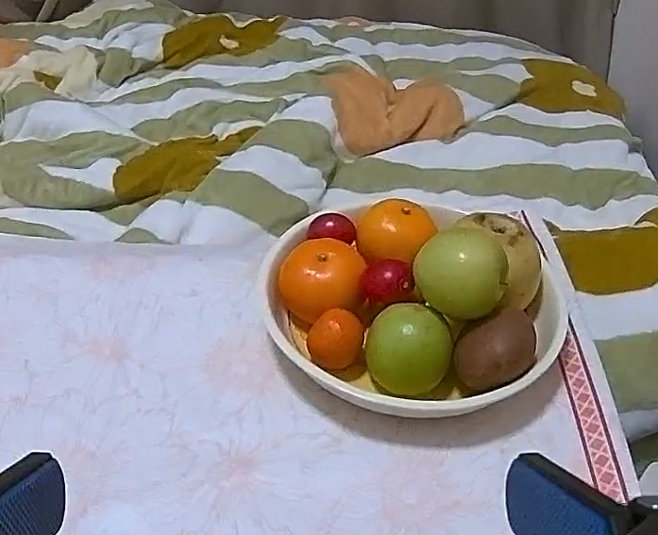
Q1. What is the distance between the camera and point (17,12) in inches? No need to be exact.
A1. 56 inches

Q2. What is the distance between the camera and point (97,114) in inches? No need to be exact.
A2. 40 inches

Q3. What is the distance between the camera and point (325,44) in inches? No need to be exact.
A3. 49 inches

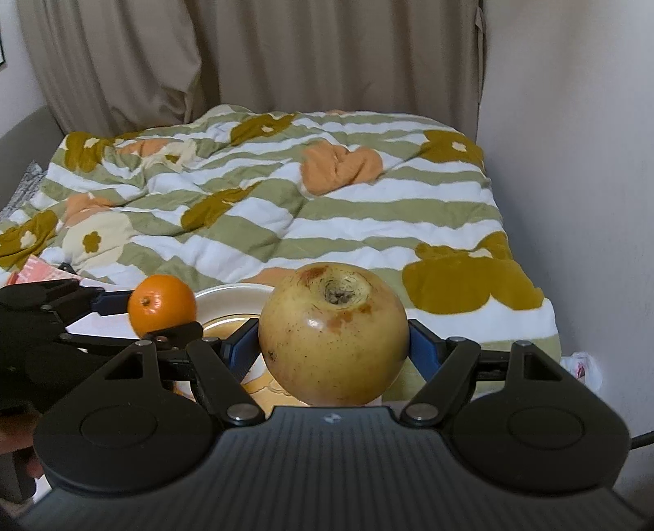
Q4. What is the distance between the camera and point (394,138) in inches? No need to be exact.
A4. 35 inches

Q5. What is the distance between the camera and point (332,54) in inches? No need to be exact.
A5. 40 inches

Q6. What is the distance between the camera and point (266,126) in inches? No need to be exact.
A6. 41 inches

